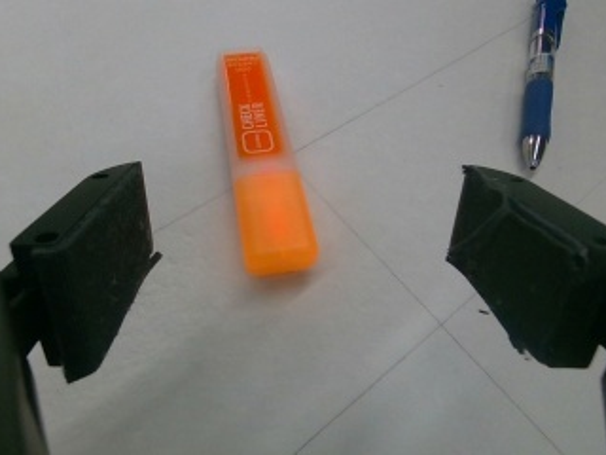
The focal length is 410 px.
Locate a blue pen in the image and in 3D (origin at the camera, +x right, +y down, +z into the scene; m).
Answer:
[538,82], at (0.115, -0.071, 0.208)

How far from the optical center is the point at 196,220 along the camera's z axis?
6.37 inches

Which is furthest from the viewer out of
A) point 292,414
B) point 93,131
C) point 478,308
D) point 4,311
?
point 93,131

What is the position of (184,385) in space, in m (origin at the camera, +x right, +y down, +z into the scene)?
(-0.039, 0.052, 0.131)

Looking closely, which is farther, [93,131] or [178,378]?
[93,131]

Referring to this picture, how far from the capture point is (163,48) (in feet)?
0.686

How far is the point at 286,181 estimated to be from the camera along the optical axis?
0.154 meters

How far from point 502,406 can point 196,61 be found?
0.199 metres

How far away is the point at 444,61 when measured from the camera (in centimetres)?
22.4

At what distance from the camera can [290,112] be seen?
19.5 cm

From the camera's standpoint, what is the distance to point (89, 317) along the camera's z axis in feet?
0.245

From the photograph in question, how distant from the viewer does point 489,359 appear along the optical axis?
14.7cm

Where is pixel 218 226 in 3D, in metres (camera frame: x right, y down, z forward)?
(-0.034, 0.000, 0.161)

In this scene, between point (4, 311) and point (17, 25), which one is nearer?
point (4, 311)

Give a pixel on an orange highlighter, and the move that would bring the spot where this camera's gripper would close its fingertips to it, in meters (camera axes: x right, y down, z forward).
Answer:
[266, 181], offset (-0.011, -0.013, 0.045)

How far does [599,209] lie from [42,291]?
20.8 centimetres

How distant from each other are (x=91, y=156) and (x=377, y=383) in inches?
5.77

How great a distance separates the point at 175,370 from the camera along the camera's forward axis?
5.24 inches

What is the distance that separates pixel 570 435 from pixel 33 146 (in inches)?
9.06
